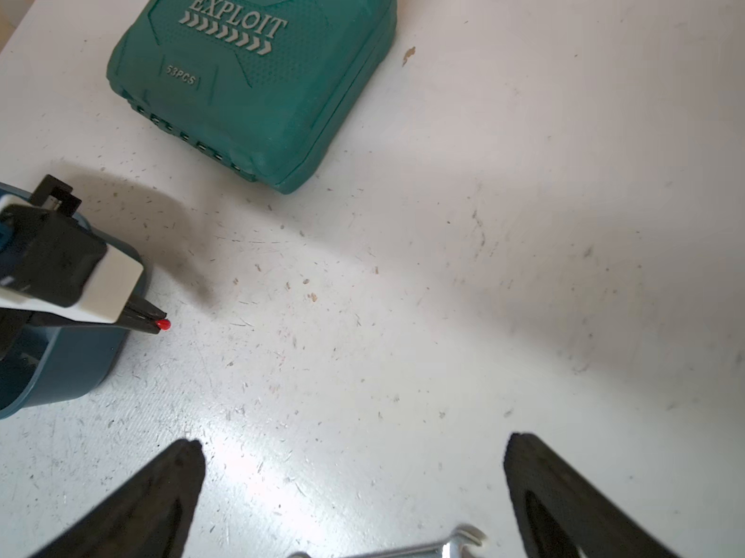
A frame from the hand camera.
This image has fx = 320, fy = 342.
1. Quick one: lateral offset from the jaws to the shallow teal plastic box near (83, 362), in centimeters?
Left: 22.3 cm.
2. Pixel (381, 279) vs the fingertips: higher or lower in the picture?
Higher.
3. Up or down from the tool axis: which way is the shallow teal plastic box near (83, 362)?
Down.
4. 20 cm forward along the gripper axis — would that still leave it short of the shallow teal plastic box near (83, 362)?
No.
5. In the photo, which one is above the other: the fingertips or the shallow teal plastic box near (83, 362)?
The shallow teal plastic box near (83, 362).
